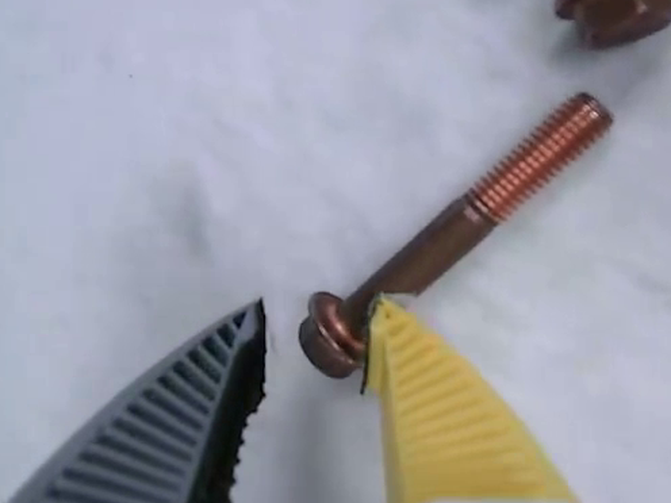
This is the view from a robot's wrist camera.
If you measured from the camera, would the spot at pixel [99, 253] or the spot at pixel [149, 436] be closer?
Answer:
the spot at pixel [149, 436]
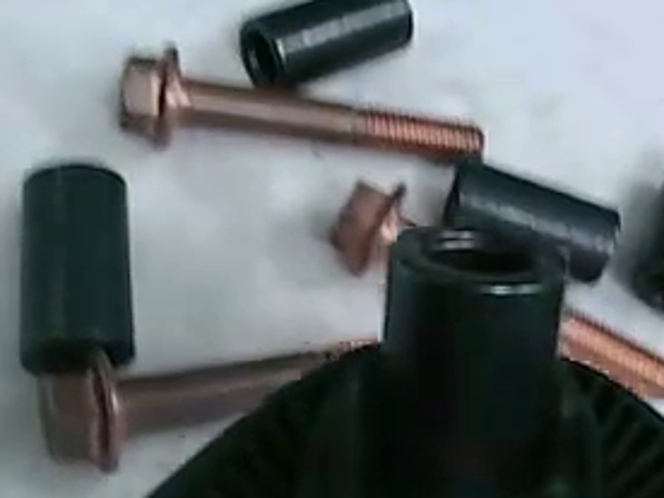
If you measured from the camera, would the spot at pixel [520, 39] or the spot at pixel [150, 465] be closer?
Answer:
the spot at pixel [150, 465]
